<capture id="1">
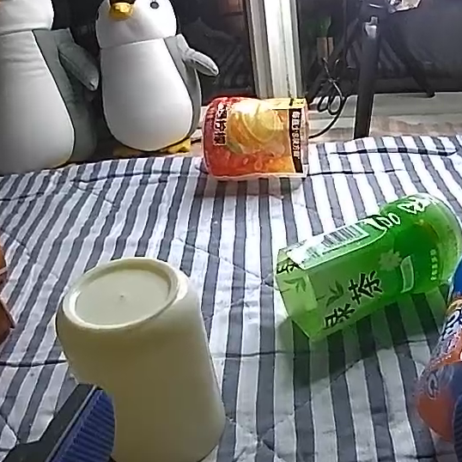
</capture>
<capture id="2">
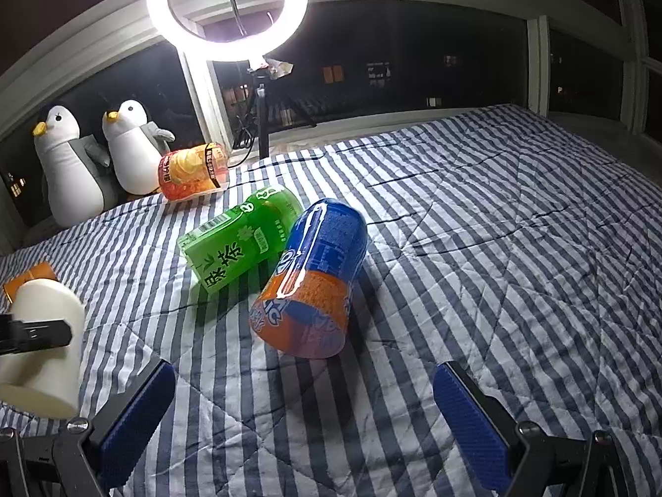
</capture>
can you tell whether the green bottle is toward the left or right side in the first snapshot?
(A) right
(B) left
A
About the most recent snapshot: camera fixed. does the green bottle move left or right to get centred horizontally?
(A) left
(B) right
B
